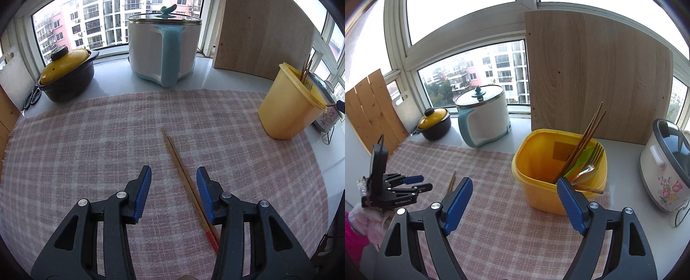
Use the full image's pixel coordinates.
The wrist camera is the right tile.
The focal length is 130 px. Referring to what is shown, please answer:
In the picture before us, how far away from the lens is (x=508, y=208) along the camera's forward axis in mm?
271

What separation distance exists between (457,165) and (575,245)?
38.5cm

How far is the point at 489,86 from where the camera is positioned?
45.5 cm

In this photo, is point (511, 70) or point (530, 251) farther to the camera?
point (511, 70)

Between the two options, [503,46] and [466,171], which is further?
[503,46]

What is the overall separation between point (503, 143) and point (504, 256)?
330 millimetres

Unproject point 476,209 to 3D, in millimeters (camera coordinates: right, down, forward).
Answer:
(-90, 156, 276)

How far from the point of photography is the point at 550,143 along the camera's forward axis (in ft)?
0.827

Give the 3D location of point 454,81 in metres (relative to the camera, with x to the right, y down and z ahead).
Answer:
(-0.300, -0.305, 0.562)

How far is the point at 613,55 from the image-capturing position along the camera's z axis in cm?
23.3

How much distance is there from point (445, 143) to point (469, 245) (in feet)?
1.256

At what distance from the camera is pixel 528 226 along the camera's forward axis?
235mm

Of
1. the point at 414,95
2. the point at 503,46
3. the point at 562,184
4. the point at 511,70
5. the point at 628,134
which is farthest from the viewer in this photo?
the point at 414,95

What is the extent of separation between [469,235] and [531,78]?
44.6 cm

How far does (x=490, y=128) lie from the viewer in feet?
1.336

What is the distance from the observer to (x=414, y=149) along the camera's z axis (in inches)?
18.75

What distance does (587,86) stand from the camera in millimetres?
320

